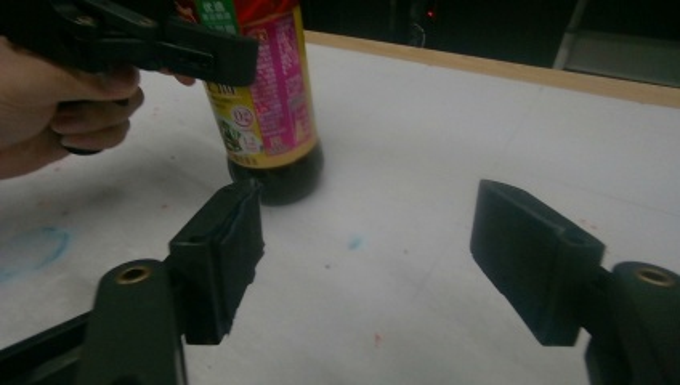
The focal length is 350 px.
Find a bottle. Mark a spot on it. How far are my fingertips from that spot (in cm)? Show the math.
Where the fingertips would meet: at (367, 212), depth ≈ 11.2 cm
Bottle: at (263, 111), depth ≈ 19.0 cm
Ahead = object depth - fingertip depth = 19.0 - 11.2 = 7.8 cm
Right of the fingertips ≈ -5.0 cm
Down from the fingertips ≈ -5.0 cm
Total distance = √(ahead² + right² + down²) = √(7.8² + (-5.0)² + (-5.0)²) = 10.5 cm
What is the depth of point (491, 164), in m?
0.259
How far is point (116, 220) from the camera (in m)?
0.239
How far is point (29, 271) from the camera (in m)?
0.209
